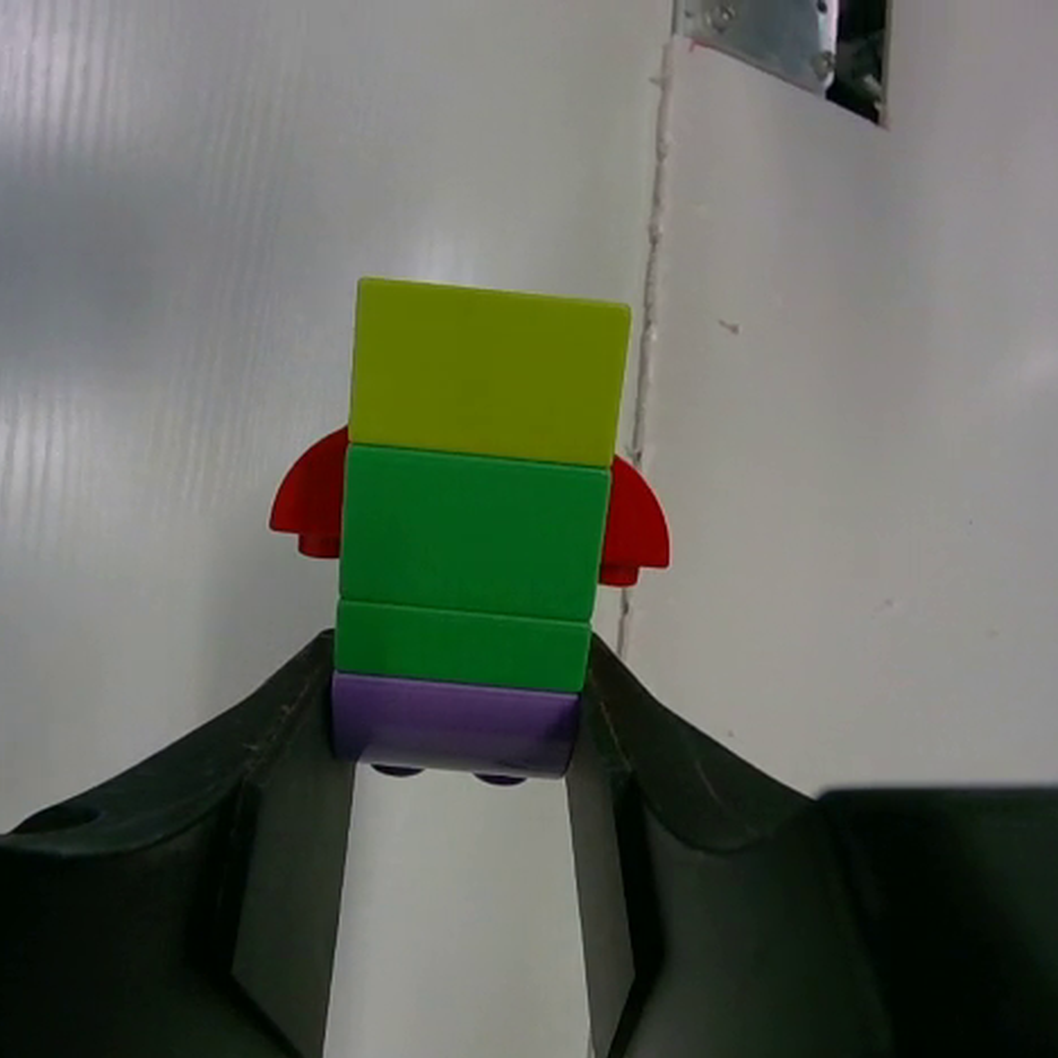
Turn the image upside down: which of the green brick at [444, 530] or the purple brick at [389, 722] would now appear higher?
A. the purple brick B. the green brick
A. the purple brick
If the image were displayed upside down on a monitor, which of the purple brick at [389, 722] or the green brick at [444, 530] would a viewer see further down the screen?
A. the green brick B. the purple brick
A. the green brick
